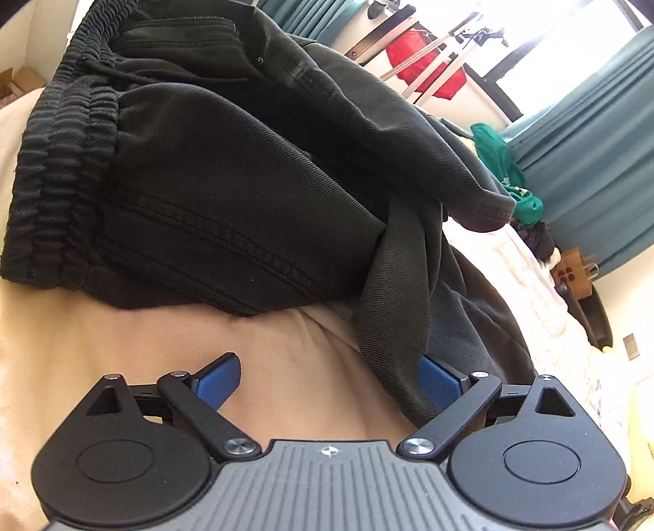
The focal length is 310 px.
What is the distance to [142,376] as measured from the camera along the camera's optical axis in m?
0.133

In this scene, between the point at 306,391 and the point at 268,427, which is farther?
the point at 306,391

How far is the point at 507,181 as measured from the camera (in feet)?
4.406

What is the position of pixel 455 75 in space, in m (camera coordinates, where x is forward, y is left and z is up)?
(1.034, -0.545, 0.926)

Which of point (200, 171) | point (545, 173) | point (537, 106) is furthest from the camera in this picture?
point (545, 173)

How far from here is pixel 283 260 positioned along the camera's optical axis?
17.2cm

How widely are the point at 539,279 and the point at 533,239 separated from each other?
75.7 centimetres

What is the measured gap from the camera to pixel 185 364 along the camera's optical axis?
0.148 m

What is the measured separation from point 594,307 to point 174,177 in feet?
7.232

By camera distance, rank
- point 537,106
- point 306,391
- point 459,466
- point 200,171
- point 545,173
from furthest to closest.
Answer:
point 545,173 > point 537,106 > point 306,391 > point 200,171 > point 459,466

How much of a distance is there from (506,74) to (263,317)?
77.05 inches

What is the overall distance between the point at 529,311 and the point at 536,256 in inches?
37.92

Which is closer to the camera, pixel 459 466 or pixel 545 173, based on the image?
pixel 459 466

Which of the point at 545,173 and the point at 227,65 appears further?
the point at 545,173

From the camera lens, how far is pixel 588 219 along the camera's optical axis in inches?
55.88

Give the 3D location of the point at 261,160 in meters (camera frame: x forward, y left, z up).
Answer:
(0.149, 0.037, 0.066)

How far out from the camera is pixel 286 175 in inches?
6.05

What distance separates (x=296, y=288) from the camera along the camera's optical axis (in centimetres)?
18.1

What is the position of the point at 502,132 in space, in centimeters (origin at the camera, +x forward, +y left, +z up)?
(134.7, -94.0, 84.8)

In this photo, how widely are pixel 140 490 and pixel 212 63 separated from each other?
292mm

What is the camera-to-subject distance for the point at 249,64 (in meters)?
0.204

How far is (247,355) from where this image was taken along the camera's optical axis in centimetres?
16.8

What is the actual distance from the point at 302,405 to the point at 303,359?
2.9cm
